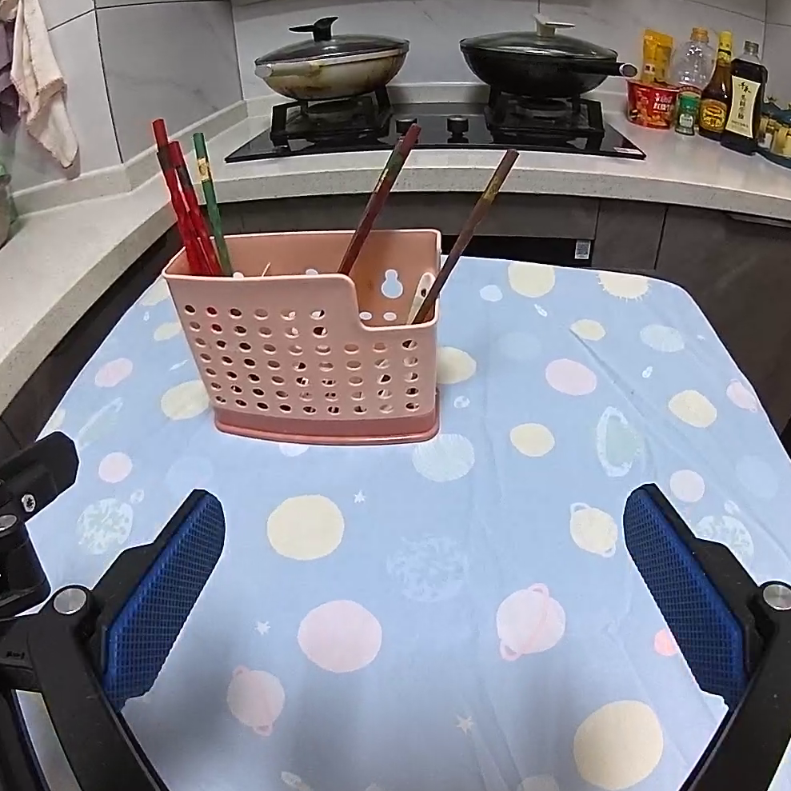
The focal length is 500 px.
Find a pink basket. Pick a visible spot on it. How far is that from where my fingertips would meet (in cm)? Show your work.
Where the fingertips would meet: pixel (429, 493), depth ≈ 12.9 cm
Pink basket: pixel (304, 355), depth ≈ 32.3 cm
Forward = object depth - fingertip depth = 32.3 - 12.9 = 19.4 cm
Right of the fingertips ≈ -8.2 cm
Down from the fingertips ≈ -3.8 cm
Total distance = sqrt(forward^2 + right^2 + down^2) = sqrt(19.4^2 + (-8.2)^2 + (-3.8)^2) = 21.4 cm
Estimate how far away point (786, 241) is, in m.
0.72
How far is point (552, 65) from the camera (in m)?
0.76
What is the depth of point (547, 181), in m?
0.70
